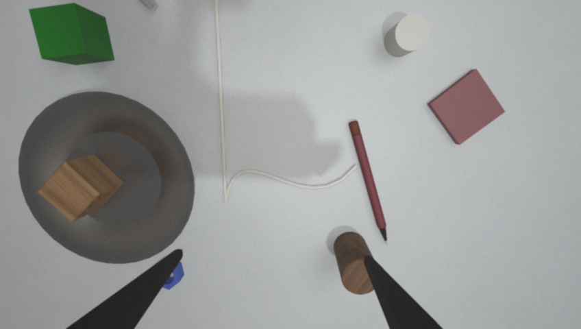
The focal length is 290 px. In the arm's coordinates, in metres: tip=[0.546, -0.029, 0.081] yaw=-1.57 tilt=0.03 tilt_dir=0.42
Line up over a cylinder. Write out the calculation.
Cylinder: at (353, 262)
Going straight down, the gripper lands at: (283, 192)
Offset right in the picture ~ 0.061 m
Offset up in the picture ~ -0.041 m
Picture right, in the arm's axes = (cos(yaw), sin(yaw)) = (cos(-1.57), sin(-1.57)) = (0.001, -1.000)
Picture up, in the arm's axes = (-sin(yaw), cos(yaw)) = (1.000, 0.001)
Move = offset right * picture right + offset up * picture up = 0.061 * (0.001, -1.000) + (-0.041) * (1.000, 0.001) = (-0.041, -0.061) m
Target = tip + move = (0.546, -0.029) + (-0.041, -0.061) = (0.505, -0.090) m
Distance to move = sqrt((-0.041)**2 + (-0.061)**2) = 0.073 m
Lined up to begin with (within 0.02 m)? 0.073 >= 0.02, so no
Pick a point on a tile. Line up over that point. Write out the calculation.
Tile: at (466, 107)
Going straight down, the gripper lands at: (283, 192)
Offset right in the picture ~ 0.163 m
Offset up in the picture ~ 0.089 m
Picture right, in the arm's axes = (cos(yaw), sin(yaw)) = (cos(-1.57), sin(-1.57)) = (0.001, -1.000)
Picture up, in the arm's axes = (-sin(yaw), cos(yaw)) = (1.000, 0.001)
Move = offset right * picture right + offset up * picture up = 0.163 * (0.001, -1.000) + 0.089 * (1.000, 0.001) = (0.089, -0.163) m
Target = tip + move = (0.546, -0.029) + (0.089, -0.163) = (0.635, -0.192) m
Distance to move = sqrt(0.089**2 + (-0.163)**2) = 0.186 m
Lined up to begin with (within 0.02 m)? 0.186 >= 0.02, so no
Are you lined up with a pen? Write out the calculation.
Pen: at (368, 177)
Going straight down, the gripper lands at: (283, 192)
Offset right in the picture ~ 0.080 m
Offset up in the picture ~ 0.021 m
Picture right, in the arm's axes = (cos(yaw), sin(yaw)) = (cos(-1.57), sin(-1.57)) = (0.001, -1.000)
Picture up, in the arm's axes = (-sin(yaw), cos(yaw)) = (1.000, 0.001)
Move = offset right * picture right + offset up * picture up = 0.080 * (0.001, -1.000) + 0.021 * (1.000, 0.001) = (0.021, -0.080) m
Target = tip + move = (0.546, -0.029) + (0.021, -0.080) = (0.567, -0.109) m
Distance to move = sqrt(0.021**2 + (-0.080)**2) = 0.083 m
Lined up (within 0.02 m)? 0.083 >= 0.02, so no
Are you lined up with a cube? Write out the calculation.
Cube: at (80, 186)
Going straight down, the gripper lands at: (283, 192)
Offset right in the picture ~ -0.173 m
Offset up in the picture ~ 0.013 m
Picture right, in the arm's axes = (cos(yaw), sin(yaw)) = (cos(-1.57), sin(-1.57)) = (0.001, -1.000)
Picture up, in the arm's axes = (-sin(yaw), cos(yaw)) = (1.000, 0.001)
Move = offset right * picture right + offset up * picture up = -0.173 * (0.001, -1.000) + 0.013 * (1.000, 0.001) = (0.013, 0.173) m
Target = tip + move = (0.546, -0.029) + (0.013, 0.173) = (0.559, 0.144) m
Distance to move = sqrt(0.013**2 + 0.173**2) = 0.173 m
Lined up (within 0.02 m)? 0.173 >= 0.02, so no
